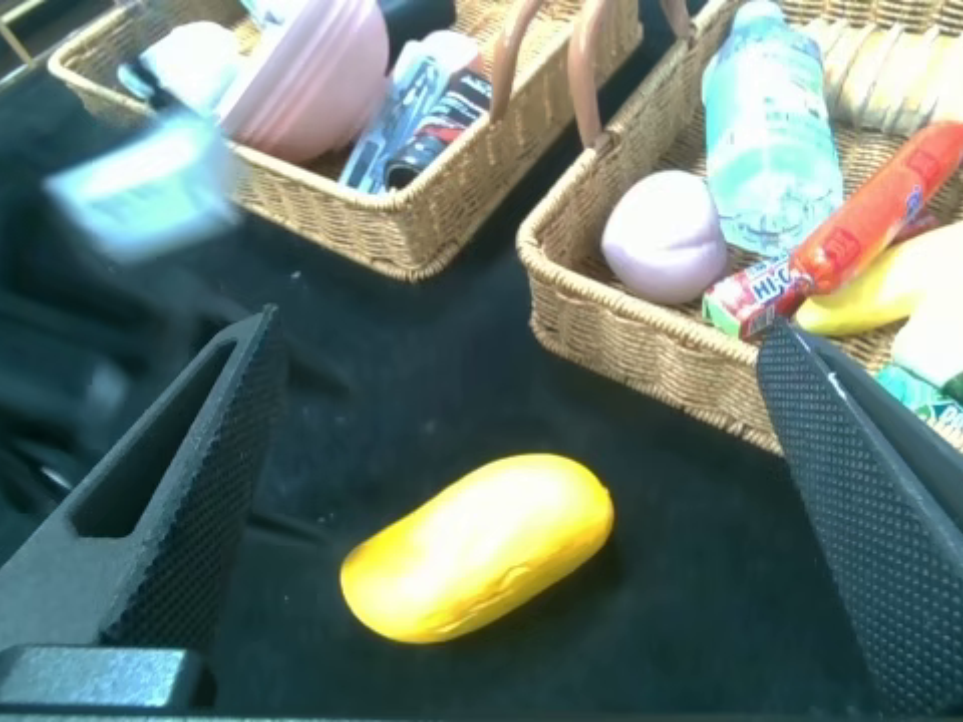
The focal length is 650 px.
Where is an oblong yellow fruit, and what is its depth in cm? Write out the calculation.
Location: (502, 534)
Opposite edges: (364, 622), (594, 475)
Apparent size = √((594 − 364)² + (622 − 475)²) = 273 px
Physical size ≈ 11.3 cm
Distance from the camera = focal length × physical size ÷ apparent size = 650 × 11.3 ÷ 273 = 26.9 cm
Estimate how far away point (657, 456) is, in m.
0.31
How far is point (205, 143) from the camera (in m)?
0.18
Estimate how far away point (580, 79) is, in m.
0.33
